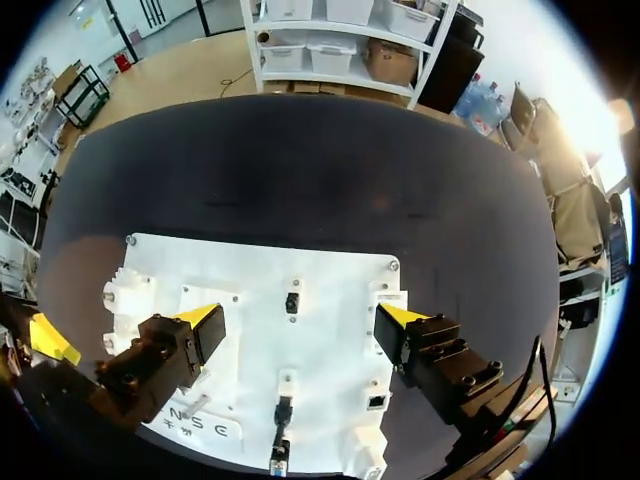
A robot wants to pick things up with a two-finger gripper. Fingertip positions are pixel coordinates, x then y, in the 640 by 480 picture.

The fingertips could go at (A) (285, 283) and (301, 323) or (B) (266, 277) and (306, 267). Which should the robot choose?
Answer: A

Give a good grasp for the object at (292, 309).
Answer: [[273, 302], [312, 302]]

